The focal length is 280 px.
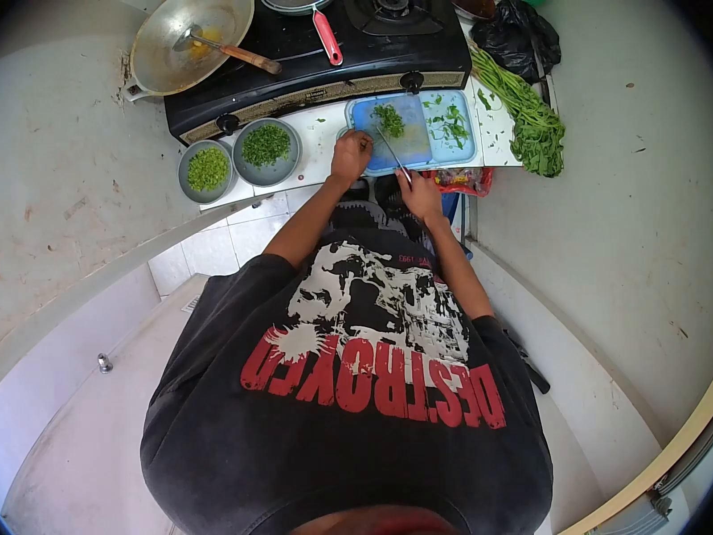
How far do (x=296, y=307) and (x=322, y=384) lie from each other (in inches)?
4.98

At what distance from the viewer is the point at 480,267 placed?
53.41 inches

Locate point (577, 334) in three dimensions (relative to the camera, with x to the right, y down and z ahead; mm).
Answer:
(698, 199, 634)

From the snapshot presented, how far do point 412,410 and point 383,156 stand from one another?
54.8 cm

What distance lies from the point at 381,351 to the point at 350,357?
3.5 centimetres

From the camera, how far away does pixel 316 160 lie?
0.63 meters

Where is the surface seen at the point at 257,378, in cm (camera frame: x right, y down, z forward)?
(-8.7, 9.8, 21.6)

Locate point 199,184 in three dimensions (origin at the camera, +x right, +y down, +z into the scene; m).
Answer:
(-0.405, -0.219, 0.607)

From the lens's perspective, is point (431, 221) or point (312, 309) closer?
point (312, 309)

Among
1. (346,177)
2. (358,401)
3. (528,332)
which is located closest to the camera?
(358,401)

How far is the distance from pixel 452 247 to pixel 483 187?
0.81 metres

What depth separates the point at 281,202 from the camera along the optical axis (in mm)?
1471

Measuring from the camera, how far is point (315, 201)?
19.33 inches

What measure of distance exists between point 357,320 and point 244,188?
0.53 meters

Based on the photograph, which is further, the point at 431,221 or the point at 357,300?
the point at 431,221

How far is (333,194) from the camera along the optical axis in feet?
1.66

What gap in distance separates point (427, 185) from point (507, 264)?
0.75 m

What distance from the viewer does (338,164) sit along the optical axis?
1.759 ft

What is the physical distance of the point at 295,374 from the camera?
225 millimetres

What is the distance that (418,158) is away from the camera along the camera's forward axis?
614mm

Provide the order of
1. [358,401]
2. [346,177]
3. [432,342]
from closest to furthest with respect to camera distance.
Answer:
[358,401] → [432,342] → [346,177]

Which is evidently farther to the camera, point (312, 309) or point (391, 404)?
point (312, 309)

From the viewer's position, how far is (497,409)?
9.34 inches
